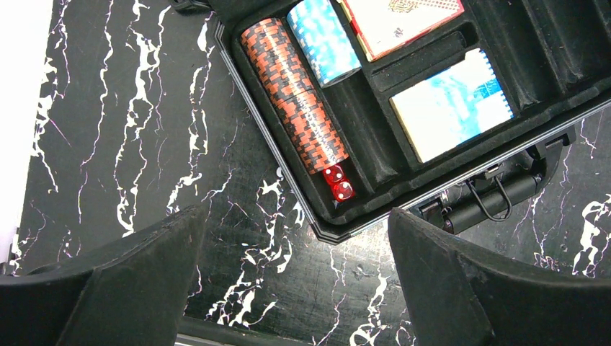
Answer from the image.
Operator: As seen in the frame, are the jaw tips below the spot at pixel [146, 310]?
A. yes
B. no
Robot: B. no
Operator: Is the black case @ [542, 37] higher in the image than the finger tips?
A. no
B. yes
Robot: B. yes
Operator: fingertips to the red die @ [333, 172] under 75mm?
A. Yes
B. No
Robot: B. No
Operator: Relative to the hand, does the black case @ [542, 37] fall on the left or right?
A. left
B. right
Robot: B. right
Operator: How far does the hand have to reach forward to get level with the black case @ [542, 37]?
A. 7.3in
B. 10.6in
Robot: A. 7.3in
